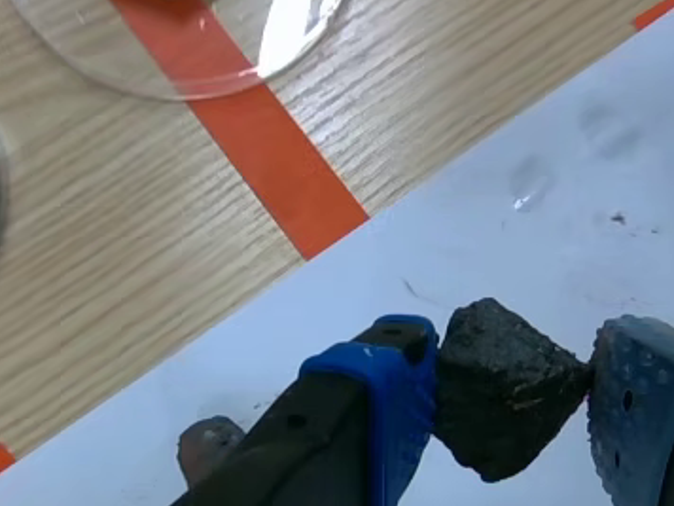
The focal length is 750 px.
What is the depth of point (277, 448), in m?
0.096
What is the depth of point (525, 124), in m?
0.200
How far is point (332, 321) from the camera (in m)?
0.183
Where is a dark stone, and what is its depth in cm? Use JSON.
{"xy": [510, 385], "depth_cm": 13.9}
